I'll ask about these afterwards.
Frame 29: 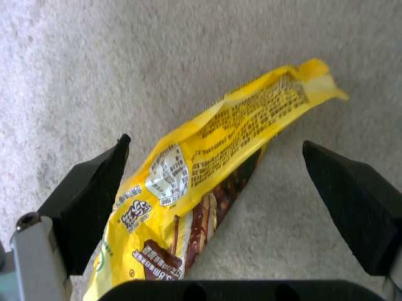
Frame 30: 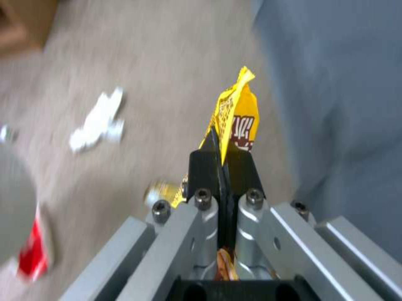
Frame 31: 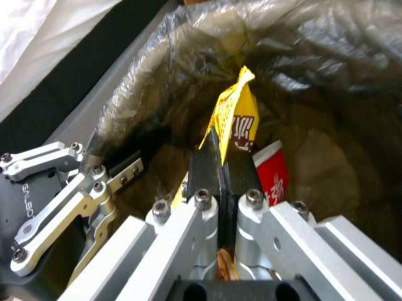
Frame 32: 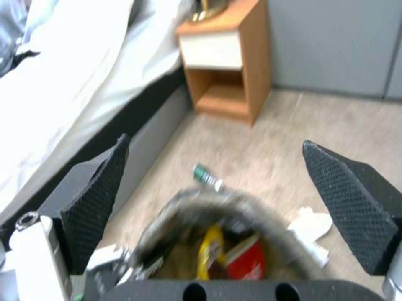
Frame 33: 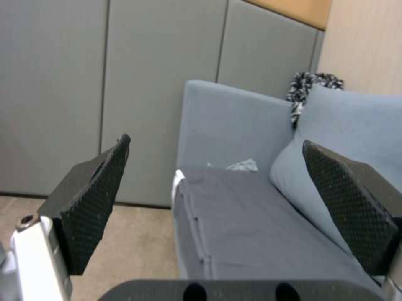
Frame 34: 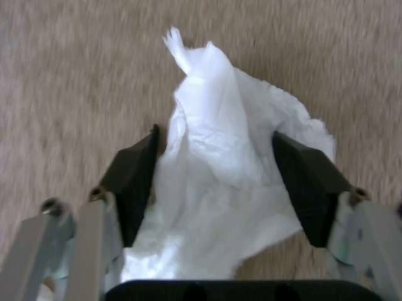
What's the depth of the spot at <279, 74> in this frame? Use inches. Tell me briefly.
6.2 in.
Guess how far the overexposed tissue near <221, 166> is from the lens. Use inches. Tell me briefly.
I'd say 5.2 in.
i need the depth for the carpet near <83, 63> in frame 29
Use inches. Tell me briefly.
Somewhere near 7.4 in.
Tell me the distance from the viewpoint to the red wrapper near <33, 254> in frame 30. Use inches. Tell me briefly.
20.1 in from the camera.
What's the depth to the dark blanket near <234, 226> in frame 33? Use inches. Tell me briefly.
About 19.9 in from the camera.
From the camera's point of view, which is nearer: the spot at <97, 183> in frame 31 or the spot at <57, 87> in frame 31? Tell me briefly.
Going with the spot at <97, 183> in frame 31.
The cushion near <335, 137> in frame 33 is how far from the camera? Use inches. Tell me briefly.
Approximately 25.6 in.
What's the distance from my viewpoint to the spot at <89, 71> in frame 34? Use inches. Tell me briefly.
About 6.4 in from the camera.
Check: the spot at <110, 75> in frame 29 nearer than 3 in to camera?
No.
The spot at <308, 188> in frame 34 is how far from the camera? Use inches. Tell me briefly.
Looks like 3.8 in.
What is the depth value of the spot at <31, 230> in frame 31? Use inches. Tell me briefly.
That's 4.4 in.
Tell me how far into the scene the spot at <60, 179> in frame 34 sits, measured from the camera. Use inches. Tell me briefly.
It's roughly 6.5 in from the lens.
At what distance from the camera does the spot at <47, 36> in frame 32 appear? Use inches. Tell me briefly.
I'd say 44.3 in.
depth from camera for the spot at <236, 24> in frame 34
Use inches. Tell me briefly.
Approximately 6.2 in.
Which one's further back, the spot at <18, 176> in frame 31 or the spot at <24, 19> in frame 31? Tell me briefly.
The farther one is the spot at <24, 19> in frame 31.
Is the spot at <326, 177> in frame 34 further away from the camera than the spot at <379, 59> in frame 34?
No.
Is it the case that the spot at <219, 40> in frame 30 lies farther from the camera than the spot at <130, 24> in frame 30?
No.
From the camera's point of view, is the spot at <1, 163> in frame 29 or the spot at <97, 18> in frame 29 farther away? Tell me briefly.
The spot at <1, 163> in frame 29 is further away.
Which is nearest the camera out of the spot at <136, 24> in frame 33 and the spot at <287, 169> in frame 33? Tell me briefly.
The spot at <287, 169> in frame 33 is nearer the lens.
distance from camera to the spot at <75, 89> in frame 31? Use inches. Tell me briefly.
Roughly 29.9 in from the viewpoint.
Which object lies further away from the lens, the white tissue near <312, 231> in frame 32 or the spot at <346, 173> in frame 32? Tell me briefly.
The white tissue near <312, 231> in frame 32.
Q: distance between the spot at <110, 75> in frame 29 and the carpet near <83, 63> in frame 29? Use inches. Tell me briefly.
Around 1.3 in.
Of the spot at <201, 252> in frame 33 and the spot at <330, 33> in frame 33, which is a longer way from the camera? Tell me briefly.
Looks like the spot at <330, 33> in frame 33.
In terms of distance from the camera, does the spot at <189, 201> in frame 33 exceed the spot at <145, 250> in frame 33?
No.
